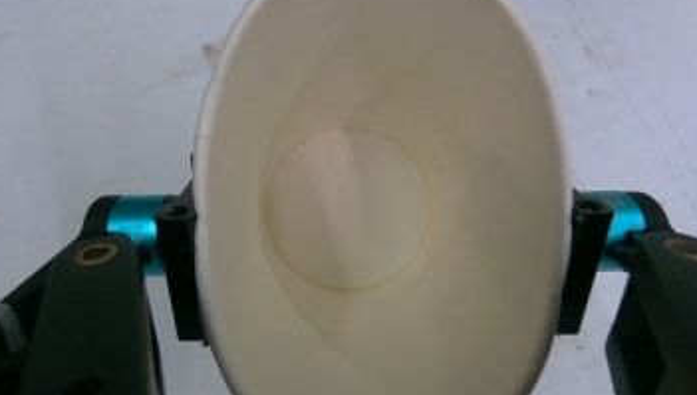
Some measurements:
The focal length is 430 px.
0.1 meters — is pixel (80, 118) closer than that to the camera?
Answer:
no
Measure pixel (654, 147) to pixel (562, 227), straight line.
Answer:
0.130 meters
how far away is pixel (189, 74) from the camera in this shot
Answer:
0.174 meters
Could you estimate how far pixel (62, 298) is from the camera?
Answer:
0.059 meters
